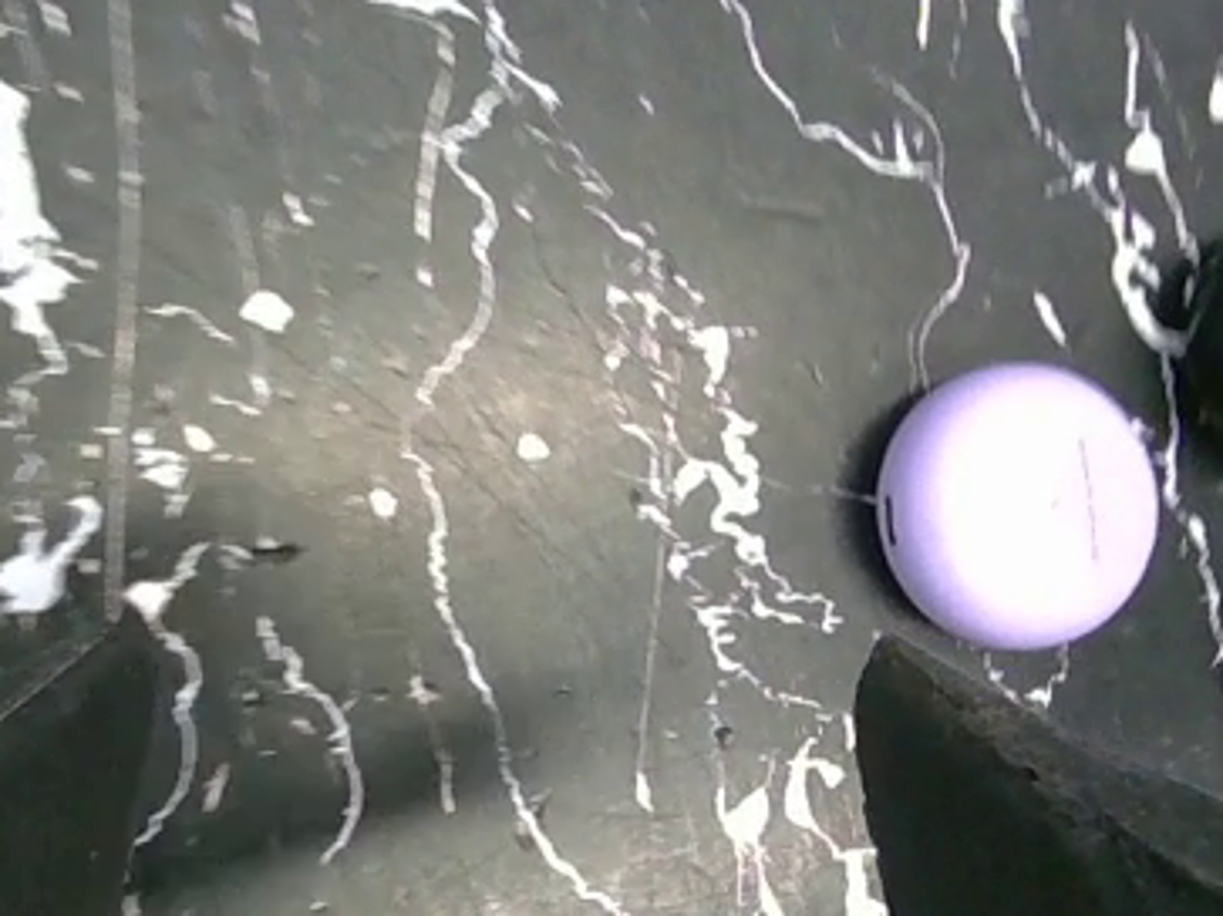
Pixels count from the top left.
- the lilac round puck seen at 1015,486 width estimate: 4.9 cm
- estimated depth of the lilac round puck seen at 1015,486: 21.9 cm
